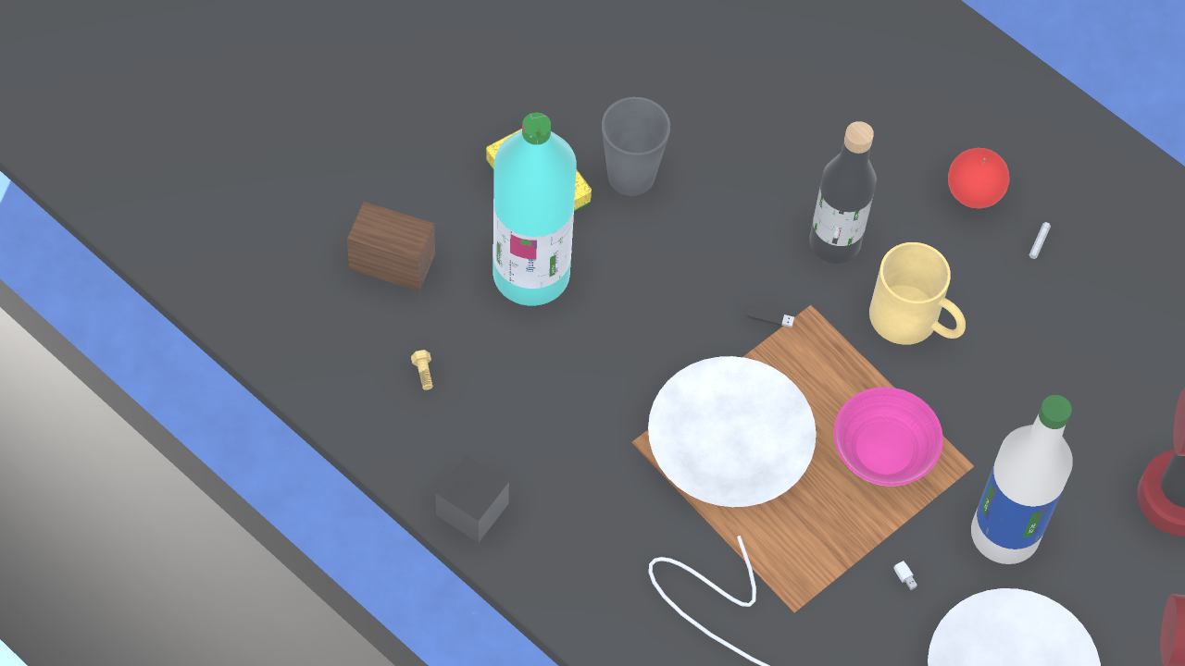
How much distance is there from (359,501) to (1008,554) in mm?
1245

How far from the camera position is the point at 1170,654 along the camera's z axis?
8.587 feet

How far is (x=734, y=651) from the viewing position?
2928 millimetres

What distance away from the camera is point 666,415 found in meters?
3.041

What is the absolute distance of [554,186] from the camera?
2.910 m

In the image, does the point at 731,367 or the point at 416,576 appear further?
the point at 416,576

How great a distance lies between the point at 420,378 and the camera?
10.027 ft

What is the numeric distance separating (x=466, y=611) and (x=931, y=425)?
3.398 ft

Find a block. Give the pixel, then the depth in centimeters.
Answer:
(391,246), 306.5 centimeters

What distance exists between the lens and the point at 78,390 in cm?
254.6

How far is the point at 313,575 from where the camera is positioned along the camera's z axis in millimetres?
2429

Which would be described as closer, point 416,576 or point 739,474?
point 739,474

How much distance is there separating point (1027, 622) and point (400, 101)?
37.41 inches

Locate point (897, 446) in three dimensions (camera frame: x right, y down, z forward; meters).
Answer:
(0.337, 0.125, 3.044)

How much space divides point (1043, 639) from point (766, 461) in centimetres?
35.7

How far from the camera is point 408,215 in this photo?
124.74 inches

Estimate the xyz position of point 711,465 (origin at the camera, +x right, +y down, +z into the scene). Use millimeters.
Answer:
(131, 146, 3024)

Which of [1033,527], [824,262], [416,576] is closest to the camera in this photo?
[1033,527]
